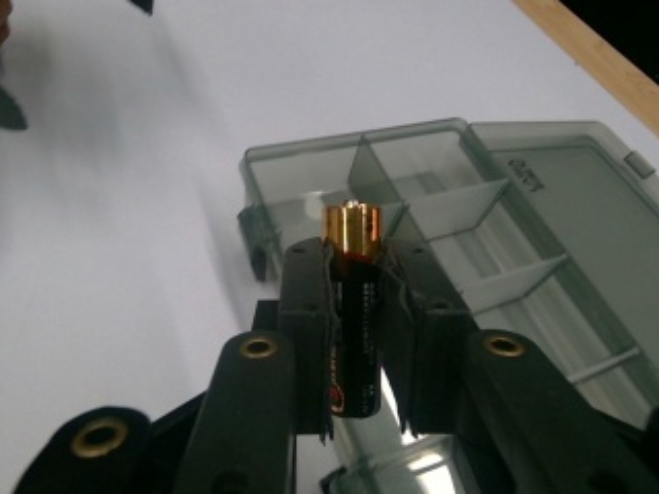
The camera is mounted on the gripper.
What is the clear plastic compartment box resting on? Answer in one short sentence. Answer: The box is resting on a white surface.
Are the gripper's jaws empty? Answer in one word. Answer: No
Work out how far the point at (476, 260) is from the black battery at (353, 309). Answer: About 173 mm apart.
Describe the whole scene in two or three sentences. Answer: A black gripper holds a black and gold battery upright between its two jaws. Behind it, an open, see-through plastic box with several compartments sits on a white surface. A strip of light wood is visible in the top right corner, and dark objects poke in at the top left.
